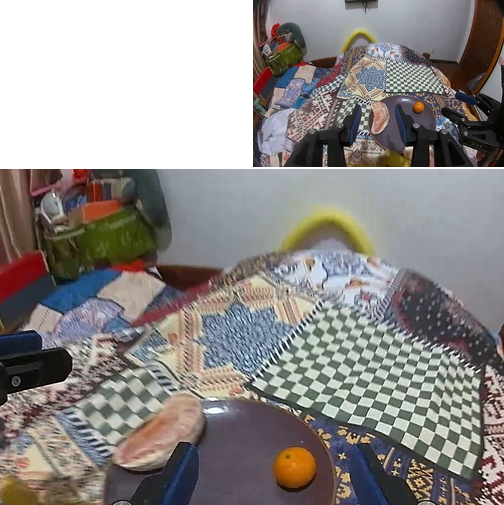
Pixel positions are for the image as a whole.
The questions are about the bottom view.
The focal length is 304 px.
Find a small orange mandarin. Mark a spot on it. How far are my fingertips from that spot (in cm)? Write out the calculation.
Where the fingertips would meet: at (273, 459), depth ≈ 12.9 cm
Small orange mandarin: at (293, 467), depth ≈ 22.5 cm
Ahead = object depth − fingertip depth = 22.5 − 12.9 = 9.6 cm
Right of the fingertips ≈ 1.6 cm
Down from the fingertips ≈ 3.3 cm
Total distance = √(ahead² + right² + down²) = √(9.6² + 1.6² + 3.3²) = 10.3 cm
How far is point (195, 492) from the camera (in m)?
0.234
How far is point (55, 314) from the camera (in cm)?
75.3
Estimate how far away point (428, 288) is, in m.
0.474
